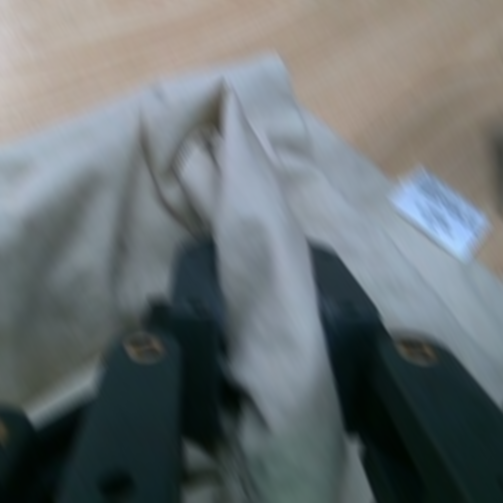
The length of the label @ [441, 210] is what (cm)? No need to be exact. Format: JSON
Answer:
{"value_cm": 3}
